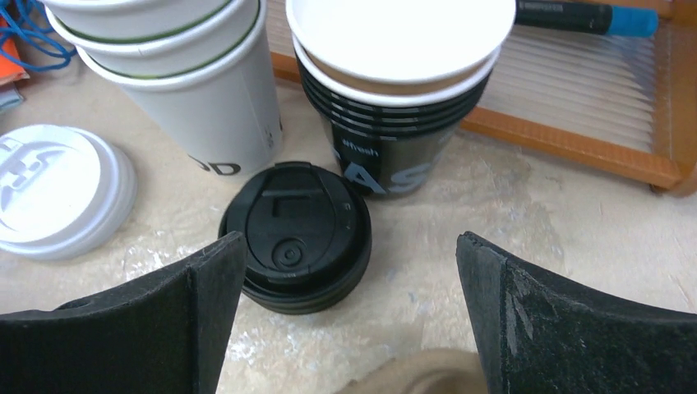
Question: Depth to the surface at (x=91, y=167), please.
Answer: 0.225 m

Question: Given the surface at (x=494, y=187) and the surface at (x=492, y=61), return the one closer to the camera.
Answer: The surface at (x=492, y=61)

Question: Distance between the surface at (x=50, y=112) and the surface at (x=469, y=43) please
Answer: 0.325 m

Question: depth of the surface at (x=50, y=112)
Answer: 0.282 m

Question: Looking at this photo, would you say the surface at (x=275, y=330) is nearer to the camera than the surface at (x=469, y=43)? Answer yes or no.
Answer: No

